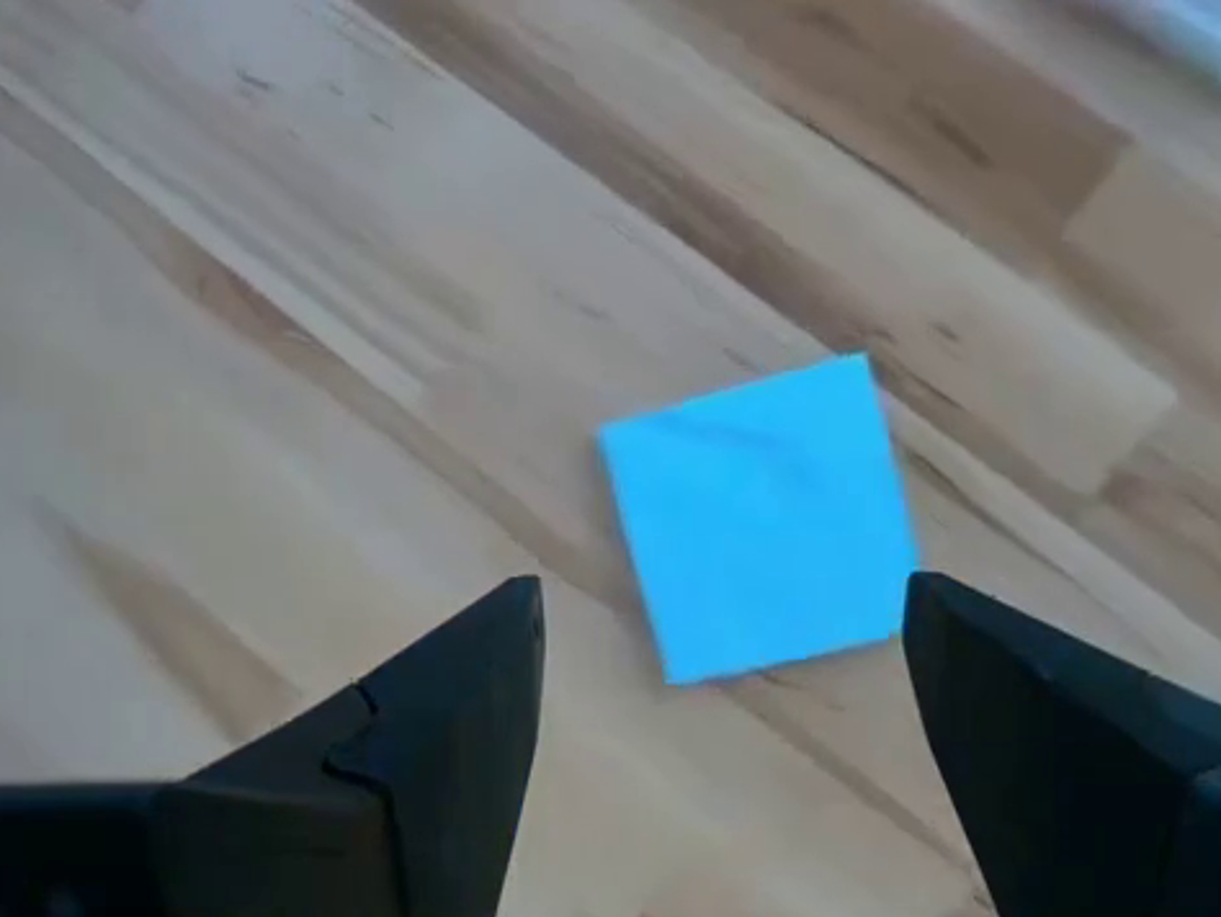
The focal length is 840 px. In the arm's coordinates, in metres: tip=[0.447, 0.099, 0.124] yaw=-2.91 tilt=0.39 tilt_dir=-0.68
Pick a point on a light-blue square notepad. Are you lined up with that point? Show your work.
Light-blue square notepad: at (753, 472)
Where the gripper would land: (802, 510)
Gap right in the image ≈ -0.013 m
Gap up in the image ≈ 0.010 m
Image right, in the arm's axes = (cos(yaw), sin(yaw)) = (cos(-2.91), sin(-2.91)) = (-0.973, -0.230)
Image up, in the arm's axes = (-sin(yaw), cos(yaw)) = (0.230, -0.973)
Move = gap right × image right + gap up × image up = -0.013 × (-0.973, -0.230) + 0.010 × (0.230, -0.973) = (0.015, -0.007) m
New position = tip + move = (0.447, 0.099) + (0.015, -0.007) = (0.462, 0.092) m
Length of the move = √(0.015² + (-0.007)²) = 0.017 m
Lined up (within 0.02 m)? 0.017 < 0.02, so yes
